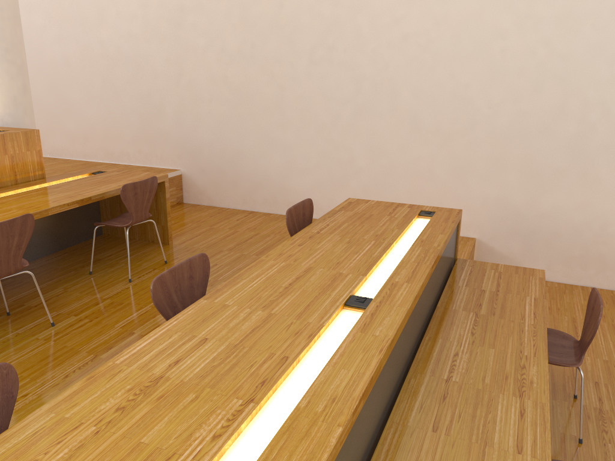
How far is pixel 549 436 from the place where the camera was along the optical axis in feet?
5.82

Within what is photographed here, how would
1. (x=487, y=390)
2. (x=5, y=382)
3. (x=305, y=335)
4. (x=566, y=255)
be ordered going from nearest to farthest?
(x=5, y=382) → (x=305, y=335) → (x=487, y=390) → (x=566, y=255)

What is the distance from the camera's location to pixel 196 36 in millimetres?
5352

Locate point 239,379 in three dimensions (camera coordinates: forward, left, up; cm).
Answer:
(153, 20, -43)

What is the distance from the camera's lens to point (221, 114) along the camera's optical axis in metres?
5.48

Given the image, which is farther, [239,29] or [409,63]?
[239,29]

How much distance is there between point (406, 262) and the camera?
2.45 m

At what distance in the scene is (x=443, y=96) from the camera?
460cm

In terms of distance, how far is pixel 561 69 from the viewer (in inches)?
166

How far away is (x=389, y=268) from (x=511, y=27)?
2842 mm

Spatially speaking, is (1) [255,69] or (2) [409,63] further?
(1) [255,69]

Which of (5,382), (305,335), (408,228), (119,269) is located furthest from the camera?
(119,269)

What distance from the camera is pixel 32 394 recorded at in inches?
97.2

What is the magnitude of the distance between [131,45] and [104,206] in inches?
79.2

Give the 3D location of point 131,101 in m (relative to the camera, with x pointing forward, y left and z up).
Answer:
(5.87, 1.94, 1.42)

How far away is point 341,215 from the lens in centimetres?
322

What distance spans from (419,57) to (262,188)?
2.01m

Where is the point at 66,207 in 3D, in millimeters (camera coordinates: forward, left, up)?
(3465, 1565, 147)

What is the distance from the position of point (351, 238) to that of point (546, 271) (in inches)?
105

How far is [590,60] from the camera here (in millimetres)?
4116

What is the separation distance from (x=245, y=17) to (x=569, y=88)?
2.95m

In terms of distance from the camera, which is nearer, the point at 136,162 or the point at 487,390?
the point at 487,390

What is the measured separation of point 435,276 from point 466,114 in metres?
2.36
